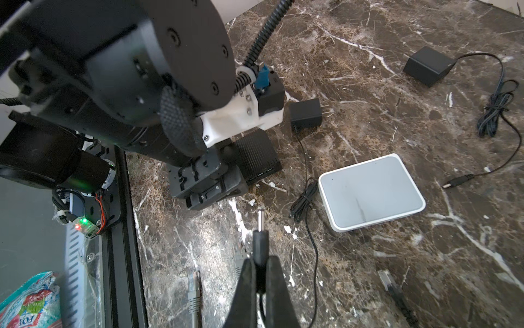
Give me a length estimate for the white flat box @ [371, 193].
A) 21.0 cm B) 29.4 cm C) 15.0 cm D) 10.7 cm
D
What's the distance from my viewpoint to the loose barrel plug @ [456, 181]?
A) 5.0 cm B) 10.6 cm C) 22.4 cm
C
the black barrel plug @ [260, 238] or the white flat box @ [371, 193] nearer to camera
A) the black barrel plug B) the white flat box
A
